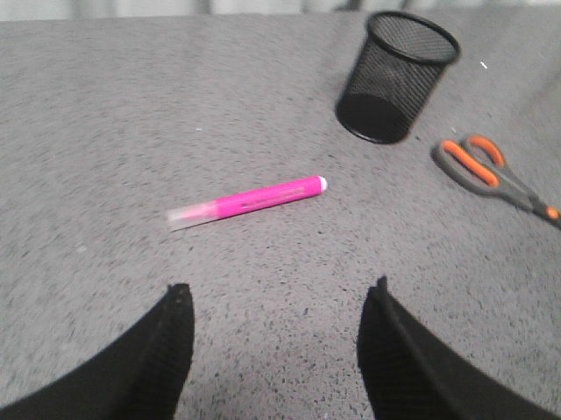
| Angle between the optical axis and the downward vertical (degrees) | 41° |
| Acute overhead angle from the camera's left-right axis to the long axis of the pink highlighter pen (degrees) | 22° |
